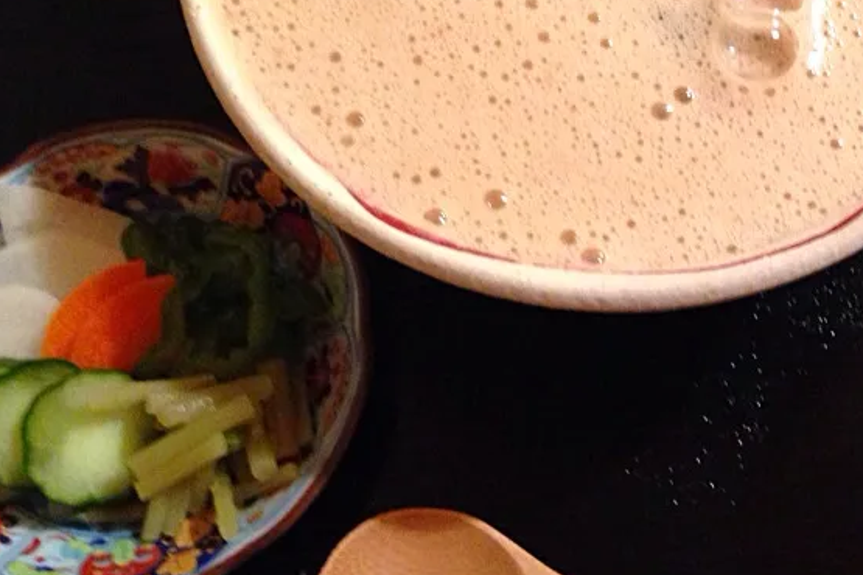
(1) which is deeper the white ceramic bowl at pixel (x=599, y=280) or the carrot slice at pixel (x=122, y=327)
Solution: The carrot slice
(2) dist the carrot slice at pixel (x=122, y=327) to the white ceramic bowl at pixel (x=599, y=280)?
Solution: Roughly 0.126m
